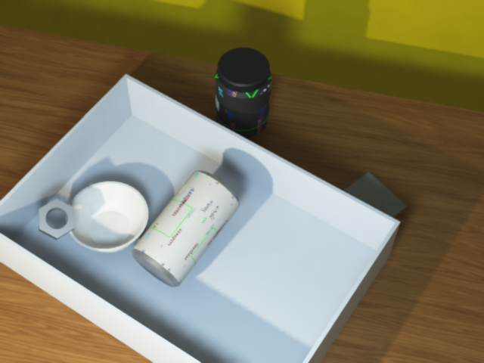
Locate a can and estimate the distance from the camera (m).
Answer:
[186,228], 0.926 m

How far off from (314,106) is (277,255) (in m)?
0.232

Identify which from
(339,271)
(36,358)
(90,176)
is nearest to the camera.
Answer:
(36,358)

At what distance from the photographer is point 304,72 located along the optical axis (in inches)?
55.11

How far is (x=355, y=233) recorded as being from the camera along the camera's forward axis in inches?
39.24

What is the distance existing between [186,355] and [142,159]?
0.305 m

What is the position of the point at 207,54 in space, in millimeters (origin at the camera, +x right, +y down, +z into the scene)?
(-57, -212, 1416)

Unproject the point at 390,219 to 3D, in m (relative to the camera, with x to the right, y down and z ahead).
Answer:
(0.163, 0.042, 0.937)

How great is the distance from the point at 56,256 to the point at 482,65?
0.711m

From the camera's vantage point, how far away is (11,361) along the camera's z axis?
0.917m

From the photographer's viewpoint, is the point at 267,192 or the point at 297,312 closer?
the point at 297,312

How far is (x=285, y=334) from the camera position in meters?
0.936

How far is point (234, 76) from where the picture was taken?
3.317ft

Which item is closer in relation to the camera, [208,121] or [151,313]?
[151,313]

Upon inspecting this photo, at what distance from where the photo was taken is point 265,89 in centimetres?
102.5

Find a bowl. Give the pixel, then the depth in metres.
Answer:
(108, 216), 1.013 metres

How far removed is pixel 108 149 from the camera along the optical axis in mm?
1073

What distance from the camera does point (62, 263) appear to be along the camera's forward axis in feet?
3.218

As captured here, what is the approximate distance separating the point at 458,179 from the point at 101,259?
44.7cm
